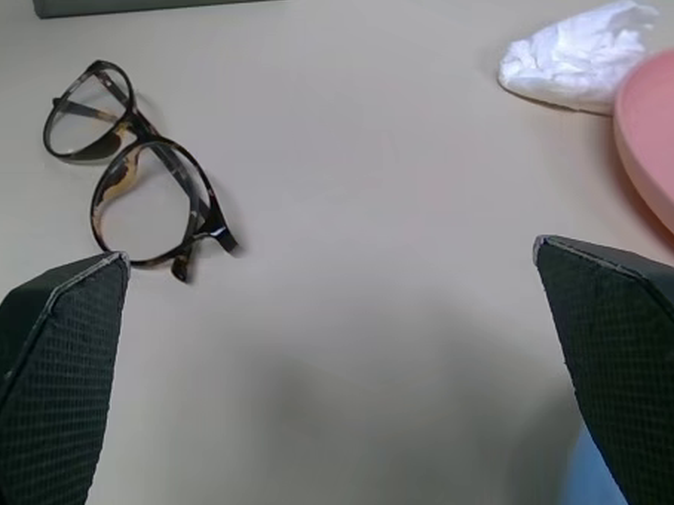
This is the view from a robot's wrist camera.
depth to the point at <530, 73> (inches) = 12.5
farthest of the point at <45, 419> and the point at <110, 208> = point at <110, 208>
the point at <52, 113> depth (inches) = 10.6
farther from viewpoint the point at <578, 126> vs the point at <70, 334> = point at <578, 126>
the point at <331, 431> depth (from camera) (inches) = 7.2
